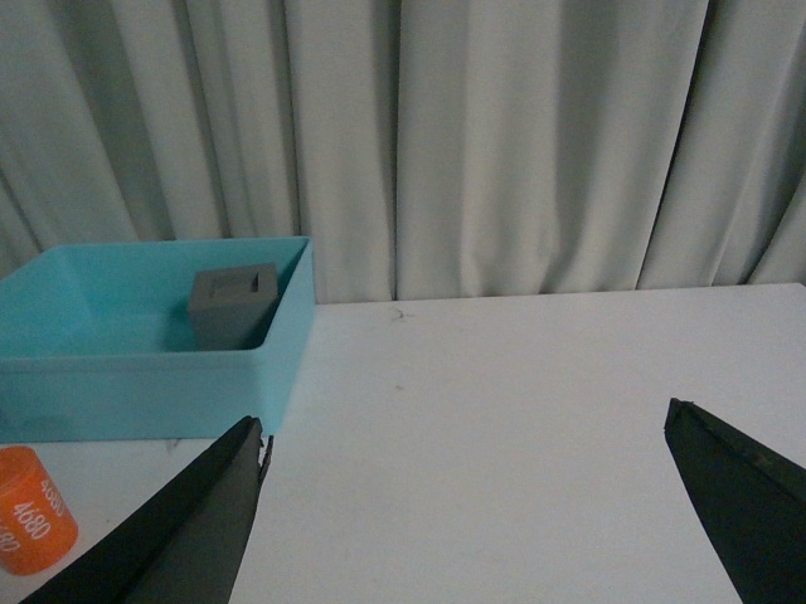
Q1. In the image from the wrist camera, what shift lines the gripper up on the orange cylinder at [32, 508] in mm?
A1. left: 257 mm and down: 214 mm

Q2. How far is the orange cylinder at [32, 508] from where the picture was taken in mm?
A2. 333 mm

